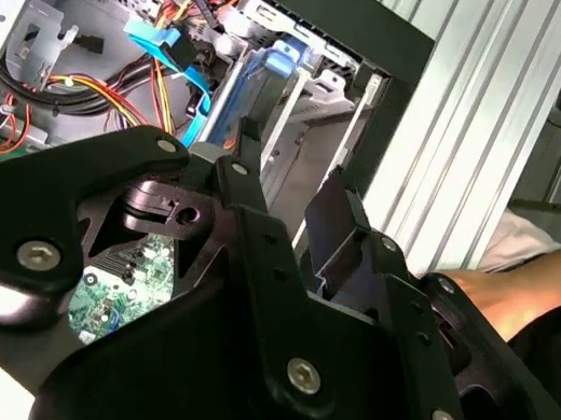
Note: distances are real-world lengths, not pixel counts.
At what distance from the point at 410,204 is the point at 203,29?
0.29 metres

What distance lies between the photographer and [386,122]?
269 millimetres

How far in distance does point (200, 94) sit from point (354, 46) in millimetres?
162

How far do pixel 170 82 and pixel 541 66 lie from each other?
440 millimetres

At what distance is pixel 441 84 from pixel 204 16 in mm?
339

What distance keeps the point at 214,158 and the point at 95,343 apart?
0.07 meters

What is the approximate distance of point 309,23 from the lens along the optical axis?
24.8 centimetres

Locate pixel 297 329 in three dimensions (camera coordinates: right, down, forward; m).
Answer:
(0.003, 0.020, 0.074)

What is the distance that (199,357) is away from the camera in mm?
68

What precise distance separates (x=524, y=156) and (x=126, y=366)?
22.47 inches

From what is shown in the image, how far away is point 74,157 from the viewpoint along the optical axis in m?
0.09

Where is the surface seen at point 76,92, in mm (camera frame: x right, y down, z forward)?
(-163, -94, 330)

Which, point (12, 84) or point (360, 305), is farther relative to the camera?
point (12, 84)

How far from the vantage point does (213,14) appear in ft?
0.77

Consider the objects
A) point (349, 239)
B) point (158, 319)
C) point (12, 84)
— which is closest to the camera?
point (158, 319)

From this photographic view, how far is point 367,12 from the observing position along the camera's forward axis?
25.7 cm

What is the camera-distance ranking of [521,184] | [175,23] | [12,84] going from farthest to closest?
1. [521,184]
2. [12,84]
3. [175,23]

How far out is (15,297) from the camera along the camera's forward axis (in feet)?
0.20

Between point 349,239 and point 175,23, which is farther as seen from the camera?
point 175,23

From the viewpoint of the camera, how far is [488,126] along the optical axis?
50.6 cm

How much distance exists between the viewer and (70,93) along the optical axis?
1.079 ft

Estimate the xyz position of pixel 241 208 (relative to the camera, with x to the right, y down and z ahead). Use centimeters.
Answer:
(-0.9, 0.0, 9.5)

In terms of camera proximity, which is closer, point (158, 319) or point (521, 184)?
point (158, 319)
